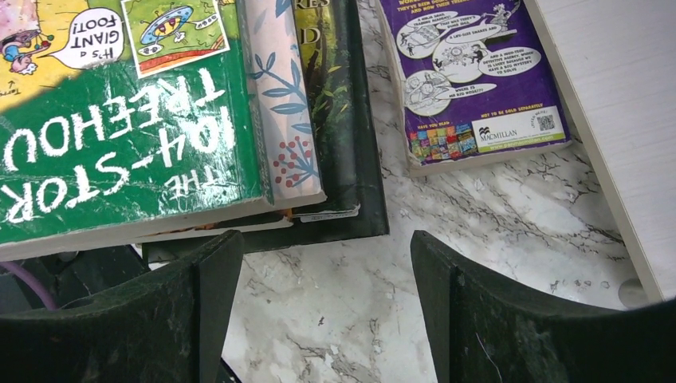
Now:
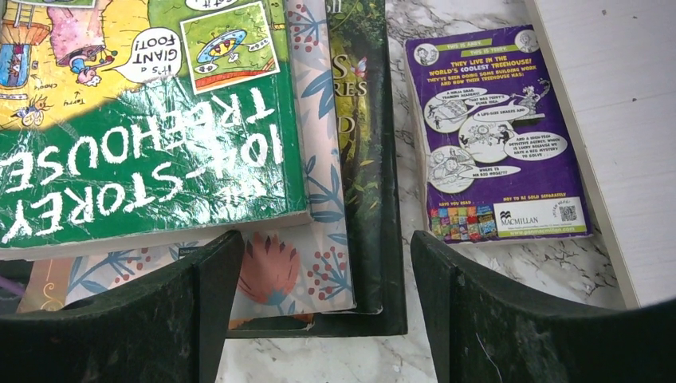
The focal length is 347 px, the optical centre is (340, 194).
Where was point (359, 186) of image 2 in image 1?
[329, 91]
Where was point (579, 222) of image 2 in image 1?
[558, 130]
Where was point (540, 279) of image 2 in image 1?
[525, 194]
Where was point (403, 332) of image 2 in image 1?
[385, 232]
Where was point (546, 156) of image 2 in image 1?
[521, 70]
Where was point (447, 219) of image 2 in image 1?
[427, 141]
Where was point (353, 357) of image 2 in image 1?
[346, 290]
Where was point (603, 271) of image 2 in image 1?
[585, 179]
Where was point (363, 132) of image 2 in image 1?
[329, 41]
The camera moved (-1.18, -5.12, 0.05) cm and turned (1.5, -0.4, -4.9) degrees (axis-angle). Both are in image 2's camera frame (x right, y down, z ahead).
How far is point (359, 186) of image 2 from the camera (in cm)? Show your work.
Same point in image 1: (329, 91)
Lens distortion: small
With the camera's turn undone = (329, 91) rotated by (-1.5, 0.4, 4.9) degrees = (340, 100)
Shift in y = 100 - 186 = -86 px
Pixels from centre = 100 - 194 = -94 px
Depth = (focal length * move down - pixels from centre * move ahead) / shift = (347 * (-5.12) - (-94) * 0.05) / (-86) = (-1776.64 - (-4.7)) / (-86) = -1771.94 / (-86) = 20.6 cm
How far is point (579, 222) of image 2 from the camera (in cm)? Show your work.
Same point in image 1: (558, 130)
Lens distortion: small
With the camera's turn undone = (558, 130) rotated by (-1.5, 0.4, 4.9) degrees = (565, 158)
Shift in y = 158 - 222 = -64 px
Pixels from centre = 158 - 194 = -36 px
Depth = (focal length * move down - pixels from centre * move ahead) / shift = (347 * (-5.12) - (-36) * 0.05) / (-64) = (-1776.64 - (-1.8)) / (-64) = -1774.84 / (-64) = 27.7 cm
